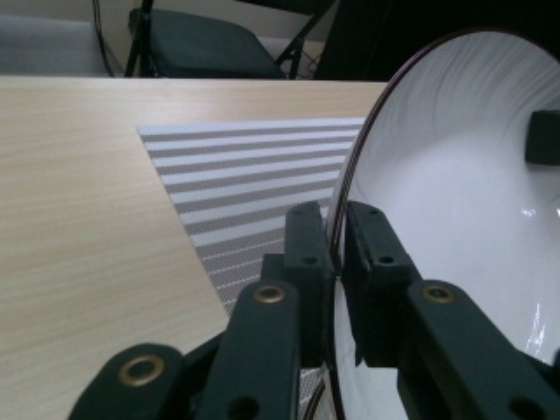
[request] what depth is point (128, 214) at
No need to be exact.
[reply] 28 cm.
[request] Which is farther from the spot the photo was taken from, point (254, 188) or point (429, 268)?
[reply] Point (254, 188).
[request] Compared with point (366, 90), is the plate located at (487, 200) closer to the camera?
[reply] Yes.
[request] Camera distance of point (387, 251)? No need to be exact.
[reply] 8 cm.
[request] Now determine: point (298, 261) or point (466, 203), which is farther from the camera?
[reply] Point (466, 203).
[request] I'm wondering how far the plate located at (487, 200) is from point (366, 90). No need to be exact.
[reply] 47 cm.
